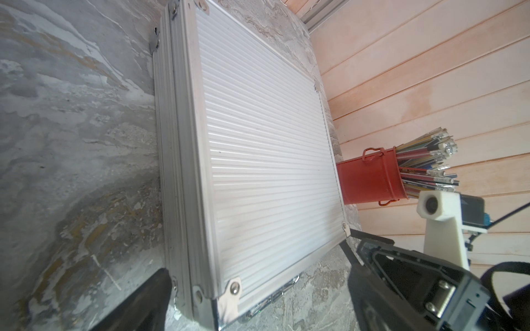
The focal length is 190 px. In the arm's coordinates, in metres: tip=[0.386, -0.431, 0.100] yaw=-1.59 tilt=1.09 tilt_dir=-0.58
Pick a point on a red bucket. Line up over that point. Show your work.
Red bucket: pixel (368, 174)
Where the gripper would land: (238, 272)
Error right in the picture ≈ 0.294 m
Error up in the picture ≈ 0.133 m
Picture right, in the arm's axes = (cos(yaw), sin(yaw)) = (cos(-1.59), sin(-1.59)) = (-0.019, -1.000)
Picture up, in the arm's axes = (-sin(yaw), cos(yaw)) = (1.000, -0.019)
Move = error right * picture right + error up * picture up = 0.294 * (-0.019, -1.000) + 0.133 * (1.000, -0.019) = (0.127, -0.297) m
Goal = tip + move = (0.386, -0.431) + (0.127, -0.297) = (0.513, -0.728) m
Distance to move = sqrt(0.127^2 + (-0.297)^2) = 0.323 m
Lined up to begin with (within 0.02 m)? 0.323 >= 0.02, so no
